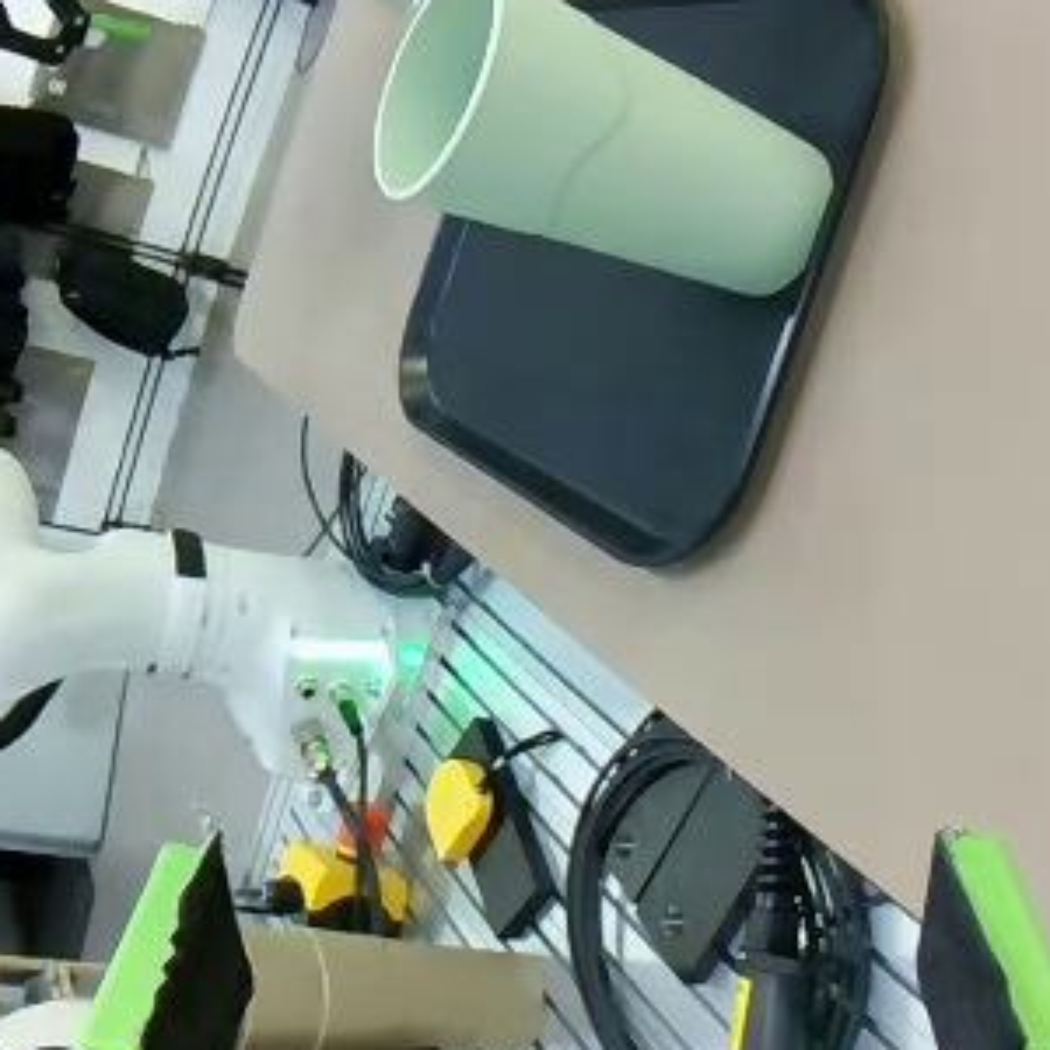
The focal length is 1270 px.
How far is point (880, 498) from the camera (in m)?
0.42
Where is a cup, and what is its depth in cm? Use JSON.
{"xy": [530, 124], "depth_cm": 39.1}
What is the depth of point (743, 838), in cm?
64.0
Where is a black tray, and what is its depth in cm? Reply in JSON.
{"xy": [607, 386], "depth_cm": 57.8}
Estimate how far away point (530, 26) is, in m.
0.38
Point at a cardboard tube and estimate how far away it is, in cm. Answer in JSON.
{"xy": [337, 992], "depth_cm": 69.0}
